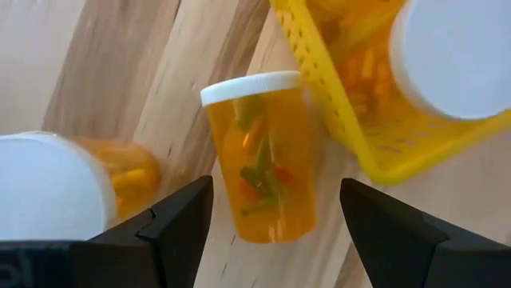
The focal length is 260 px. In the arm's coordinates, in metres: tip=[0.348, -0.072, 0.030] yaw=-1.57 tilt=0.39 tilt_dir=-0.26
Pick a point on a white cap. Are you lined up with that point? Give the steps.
White cap: at (451, 35)
Where the gripper would land: (281, 191)
Error right in the picture ~ 0.044 m
Error up in the picture ~ 0.052 m
Picture right, in the arm's axes = (cos(yaw), sin(yaw)) = (cos(-1.57), sin(-1.57)) = (0.001, -1.000)
Picture up, in the arm's axes = (-sin(yaw), cos(yaw)) = (1.000, 0.001)
Move = error right * picture right + error up * picture up = 0.044 * (0.001, -1.000) + 0.052 * (1.000, 0.001) = (0.052, -0.044) m
Target = tip + move = (0.348, -0.072) + (0.052, -0.044) = (0.400, -0.116) m
Distance to move = sqrt(0.052**2 + (-0.044)**2) = 0.068 m
Lined up (within 0.02 m)? 0.068 >= 0.02, so no
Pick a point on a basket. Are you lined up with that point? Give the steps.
Basket: at (400, 145)
Where the gripper would land: (281, 191)
Error right in the picture ~ 0.042 m
Error up in the picture ~ 0.020 m
Picture right, in the arm's axes = (cos(yaw), sin(yaw)) = (cos(-1.57), sin(-1.57)) = (0.001, -1.000)
Picture up, in the arm's axes = (-sin(yaw), cos(yaw)) = (1.000, 0.001)
Move = error right * picture right + error up * picture up = 0.042 * (0.001, -1.000) + 0.020 * (1.000, 0.001) = (0.020, -0.042) m
Target = tip + move = (0.348, -0.072) + (0.020, -0.042) = (0.368, -0.114) m
Distance to move = sqrt(0.020**2 + (-0.042)**2) = 0.047 m
Lined up (within 0.02 m)? 0.047 >= 0.02, so no
